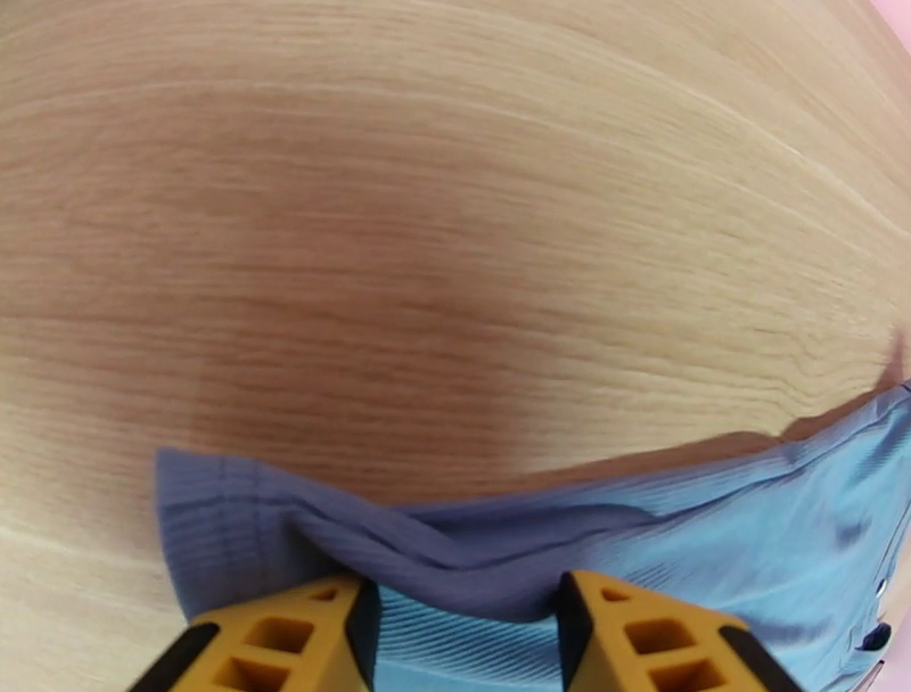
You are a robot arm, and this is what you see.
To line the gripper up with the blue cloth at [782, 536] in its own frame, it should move 4.5 in right and 1.4 in down.
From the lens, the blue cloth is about 5.3 in away.
